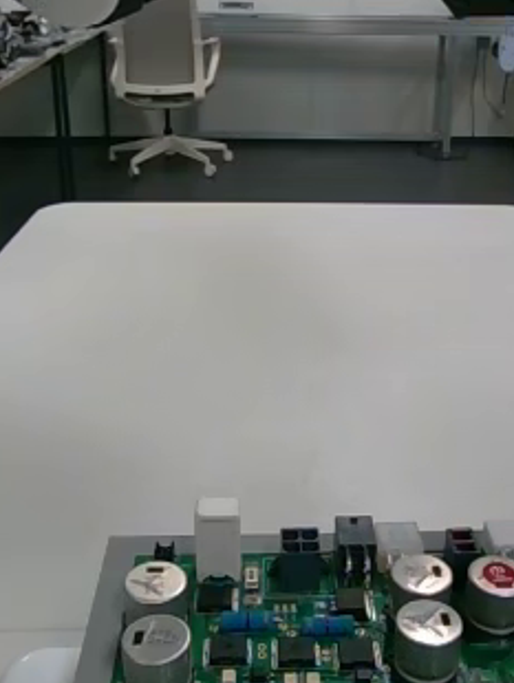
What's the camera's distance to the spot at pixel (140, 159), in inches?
approximately 192.3 inches

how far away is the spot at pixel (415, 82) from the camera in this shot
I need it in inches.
approximately 205.1 inches

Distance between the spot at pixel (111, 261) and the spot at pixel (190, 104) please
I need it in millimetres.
approximately 4421 millimetres

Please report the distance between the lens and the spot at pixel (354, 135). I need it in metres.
approximately 5.329 metres

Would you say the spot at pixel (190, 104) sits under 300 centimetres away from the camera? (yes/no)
no

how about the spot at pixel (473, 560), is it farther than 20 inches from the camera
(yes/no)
no

